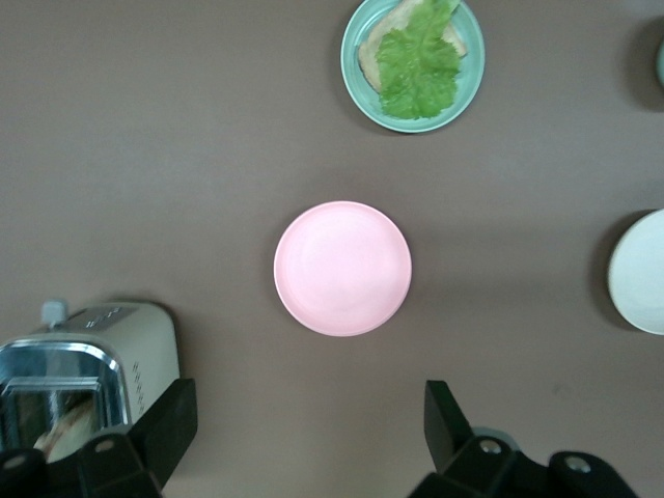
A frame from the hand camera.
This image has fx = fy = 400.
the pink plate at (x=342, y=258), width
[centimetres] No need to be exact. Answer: 20 centimetres.
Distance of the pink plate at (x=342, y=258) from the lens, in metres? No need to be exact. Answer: 0.60 metres.
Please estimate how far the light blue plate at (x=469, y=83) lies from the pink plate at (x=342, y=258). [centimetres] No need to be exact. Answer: 31 centimetres.
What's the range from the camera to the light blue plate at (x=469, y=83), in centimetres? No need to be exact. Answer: 56 centimetres.
